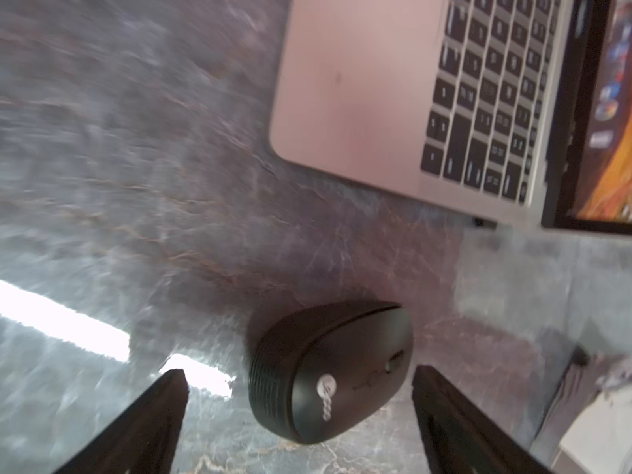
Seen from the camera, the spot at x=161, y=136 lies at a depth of 11.4 cm.
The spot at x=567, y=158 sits 20.9 cm from the camera.
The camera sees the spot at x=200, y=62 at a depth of 11.8 cm.
